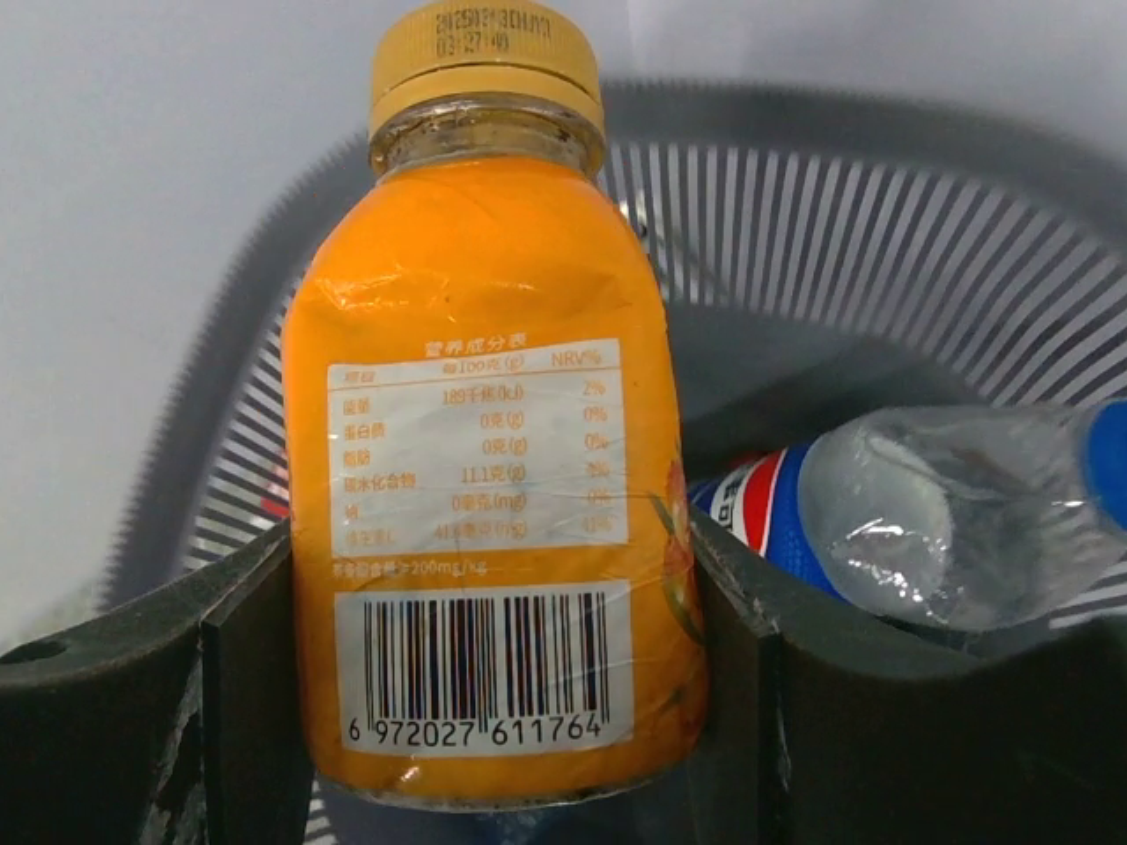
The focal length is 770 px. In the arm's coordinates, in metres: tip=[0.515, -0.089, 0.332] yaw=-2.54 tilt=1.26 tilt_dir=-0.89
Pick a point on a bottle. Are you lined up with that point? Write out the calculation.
Bottle: at (499, 624)
Spot straight below the gripper: (512, 514)
Error right in the image ≈ 0.011 m
Error up in the image ≈ -0.026 m
Image right, in the arm's axes = (cos(yaw), sin(yaw)) = (cos(-2.54), sin(-2.54)) = (-0.824, -0.566)
Image up, in the arm's axes = (-sin(yaw), cos(yaw)) = (0.566, -0.824)
Move = error right * image right + error up * image up = 0.011 * (-0.824, -0.566) + (-0.026) * (0.566, -0.824) = (-0.024, 0.015) m
New position = tip + move = (0.515, -0.089) + (-0.024, 0.015) = (0.491, -0.074) m
Length of the move = sqrt((-0.024)^2 + 0.015^2) = 0.028 m
Lined up (within 0.02 m)? 0.028 >= 0.02, so no
